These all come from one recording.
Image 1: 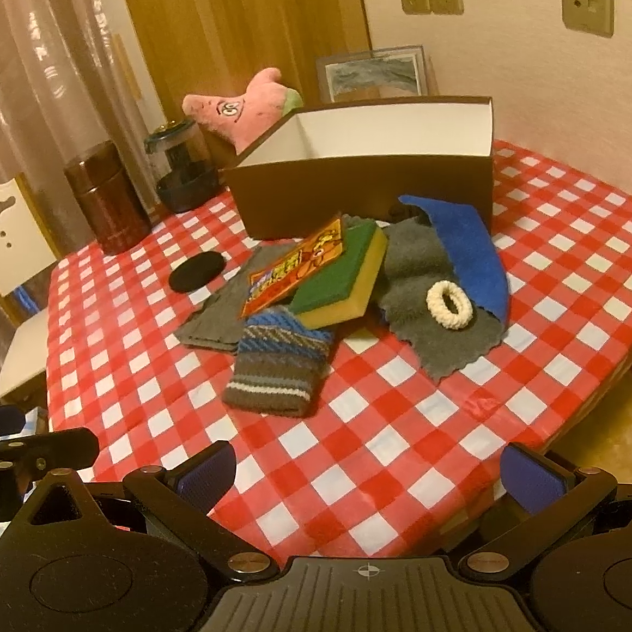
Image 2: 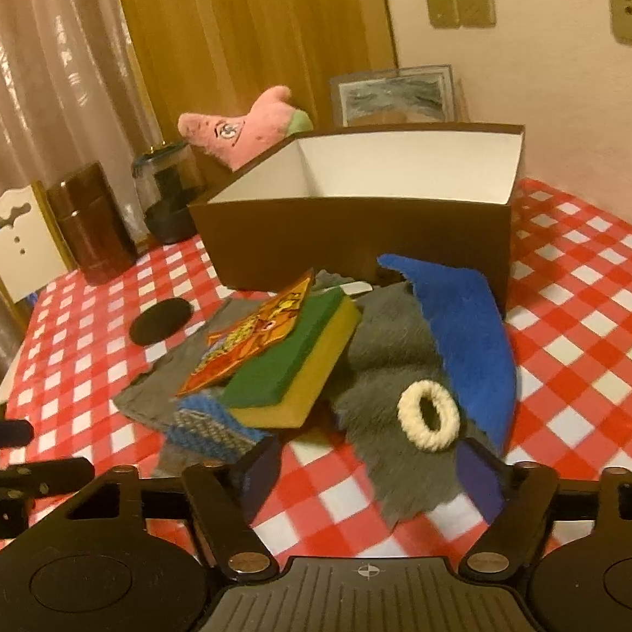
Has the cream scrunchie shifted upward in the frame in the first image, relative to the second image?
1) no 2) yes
2
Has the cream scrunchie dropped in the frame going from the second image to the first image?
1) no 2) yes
1
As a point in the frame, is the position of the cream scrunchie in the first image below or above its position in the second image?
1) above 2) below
1
